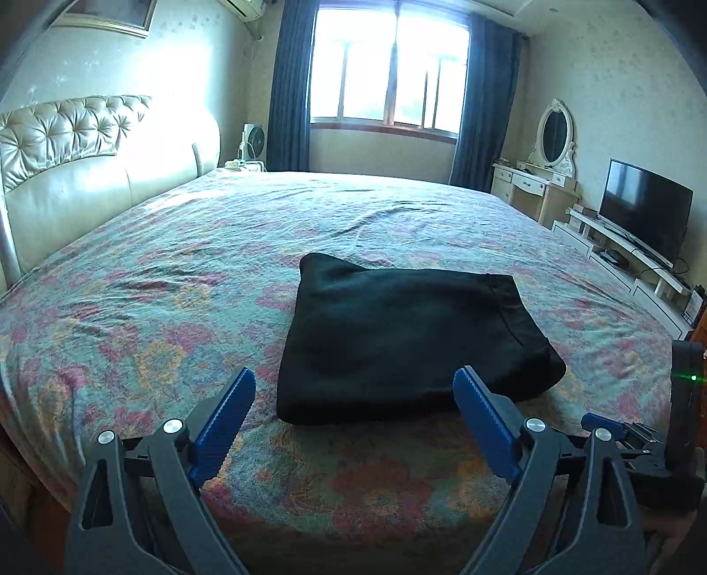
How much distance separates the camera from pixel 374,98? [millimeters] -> In this image, the depth of pixel 374,98 is roughly 2884 millimetres.
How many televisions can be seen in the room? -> Just one.
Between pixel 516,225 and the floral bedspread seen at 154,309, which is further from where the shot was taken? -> Between the floral bedspread seen at 154,309 and pixel 516,225, the object deeper in the scene is pixel 516,225.
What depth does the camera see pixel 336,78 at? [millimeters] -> From where the picture was taken, pixel 336,78 is about 2725 millimetres away.
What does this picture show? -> A folded black piece of fabric lies on a bed in a bedroom, with gripper jaws reaching in from the bottom of the view.
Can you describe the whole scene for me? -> This is a bedroom with a large bed covered in a flower-patterned sheet, with a folded dark cloth item lying on it and a tufted, pale headboard on the left. A bright window with dark blue curtains is at the back, and a vanity with an oval mirror and a television on a low white stand are along the right side. Dark gripper jaws with blue pads are in the foreground.
